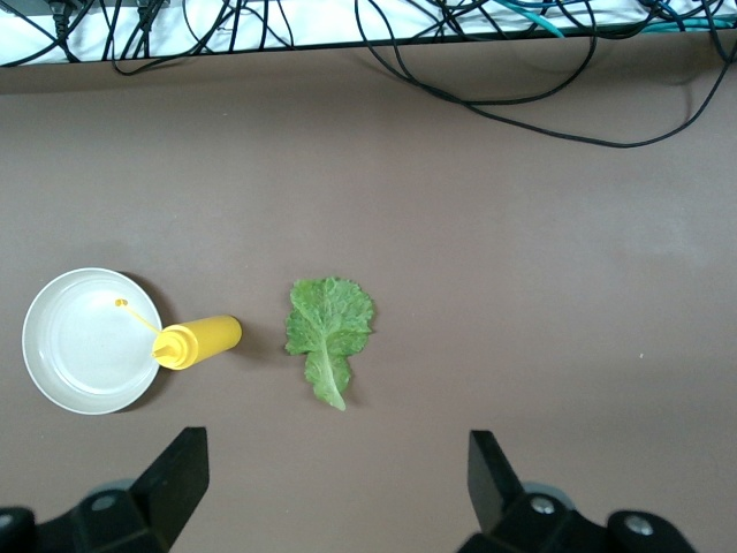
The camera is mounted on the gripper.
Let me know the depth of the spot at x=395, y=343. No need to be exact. 59 cm
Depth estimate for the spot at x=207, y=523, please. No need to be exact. 61 cm
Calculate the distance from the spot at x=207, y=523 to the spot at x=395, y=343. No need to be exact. 36 cm
